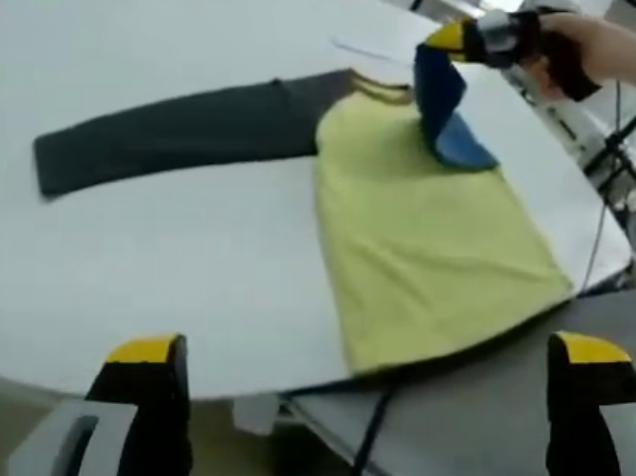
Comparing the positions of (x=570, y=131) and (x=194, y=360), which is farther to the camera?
(x=570, y=131)

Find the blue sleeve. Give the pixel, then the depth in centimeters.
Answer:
[441,109], 35.0 centimeters

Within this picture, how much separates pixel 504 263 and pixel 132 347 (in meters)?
0.392

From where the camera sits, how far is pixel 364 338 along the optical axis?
0.824 feet

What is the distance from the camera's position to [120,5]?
42.6 cm

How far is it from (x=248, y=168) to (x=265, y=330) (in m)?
0.162

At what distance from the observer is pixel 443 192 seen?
0.392m

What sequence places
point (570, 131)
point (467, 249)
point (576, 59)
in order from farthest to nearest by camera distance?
point (570, 131) > point (467, 249) > point (576, 59)

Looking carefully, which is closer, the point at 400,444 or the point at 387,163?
the point at 400,444

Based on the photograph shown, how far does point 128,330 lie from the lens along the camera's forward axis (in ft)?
0.642

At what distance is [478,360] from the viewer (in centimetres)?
28.4

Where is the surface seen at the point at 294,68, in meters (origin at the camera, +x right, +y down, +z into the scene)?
(-0.044, -0.259, 0.456)

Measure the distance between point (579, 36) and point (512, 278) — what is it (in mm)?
289

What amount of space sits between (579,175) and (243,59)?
0.893 m

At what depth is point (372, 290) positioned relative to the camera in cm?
27.9

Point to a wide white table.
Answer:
(94,40)

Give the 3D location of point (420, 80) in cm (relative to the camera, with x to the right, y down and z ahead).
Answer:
(11.2, -17.6, 32.3)

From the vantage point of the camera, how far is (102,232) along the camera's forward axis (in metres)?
0.225

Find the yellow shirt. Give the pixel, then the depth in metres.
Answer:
[423, 226], 0.344 metres

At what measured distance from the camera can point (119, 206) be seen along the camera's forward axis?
0.795 ft

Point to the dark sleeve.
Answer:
(169,132)
